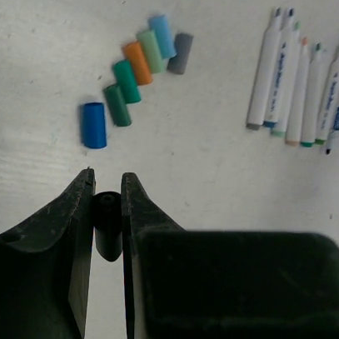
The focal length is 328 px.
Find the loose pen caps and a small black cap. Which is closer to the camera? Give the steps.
Loose pen caps: at (136, 64), depth ≈ 23.4 cm
Small black cap: at (106, 224), depth ≈ 13.4 cm
Compare the depths: 13.4 < 23.4
Answer: small black cap
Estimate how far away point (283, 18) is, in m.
0.305
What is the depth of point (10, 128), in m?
0.211
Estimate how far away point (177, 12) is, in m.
0.249
